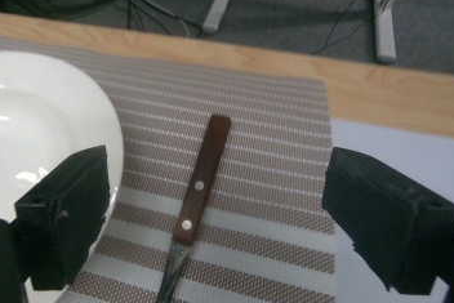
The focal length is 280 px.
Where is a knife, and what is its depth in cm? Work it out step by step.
Pixel: (199, 190)
Endpoints: (182, 206), (202, 213)
Size in the image = √((202 − 182)² + (213 − 206)²) = 21 px
Actual size ≈ 1.3 cm
Distance from the camera = focal length × actual size / size in the image = 280 × 1.3 / 21 = 17.3 cm
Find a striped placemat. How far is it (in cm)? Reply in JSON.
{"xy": [261, 261], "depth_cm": 16.4}
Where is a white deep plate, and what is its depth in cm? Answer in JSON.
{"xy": [12, 110], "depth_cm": 20.8}
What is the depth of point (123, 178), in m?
0.195
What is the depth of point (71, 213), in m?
0.069
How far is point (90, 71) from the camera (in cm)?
26.5
